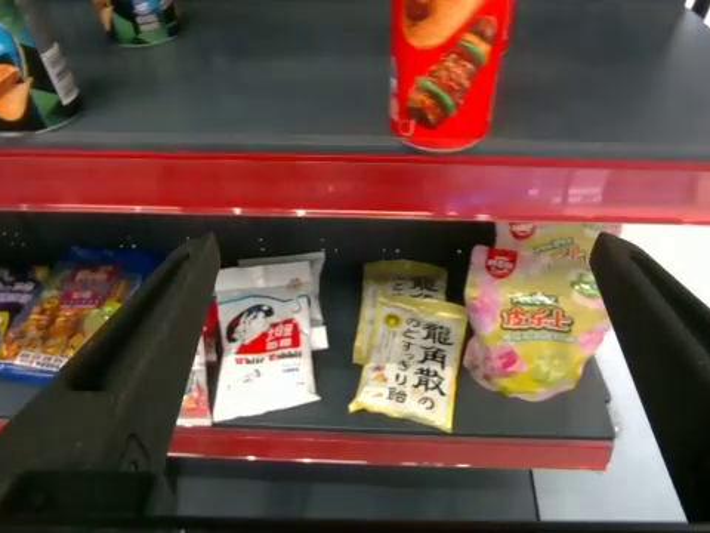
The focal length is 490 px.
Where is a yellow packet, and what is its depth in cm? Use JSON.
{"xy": [413, 356], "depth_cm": 64.5}
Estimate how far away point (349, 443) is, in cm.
60.7
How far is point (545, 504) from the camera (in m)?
1.04
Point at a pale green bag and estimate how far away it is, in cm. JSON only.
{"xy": [537, 319], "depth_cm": 55.8}
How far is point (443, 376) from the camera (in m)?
0.63
